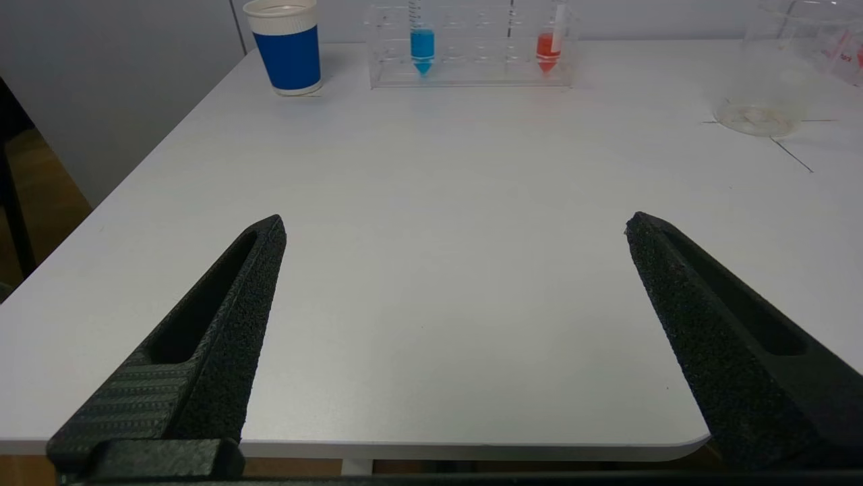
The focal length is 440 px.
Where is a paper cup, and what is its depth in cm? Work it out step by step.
Position in the image: (280, 36)
Edge pixels: (258, 48), (318, 45)
Size in the image = sqrt((318 - 258)^2 + (48 - 45)^2) = 60 px
True size: about 6.4 cm
Distance = focal length * true size / size in the image = 440 * 6.4 / 60 = 46.9 cm
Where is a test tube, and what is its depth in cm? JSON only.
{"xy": [421, 29], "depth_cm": 49.6}
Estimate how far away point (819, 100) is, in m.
0.470
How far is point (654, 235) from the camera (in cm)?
10.9
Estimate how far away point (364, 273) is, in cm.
29.0
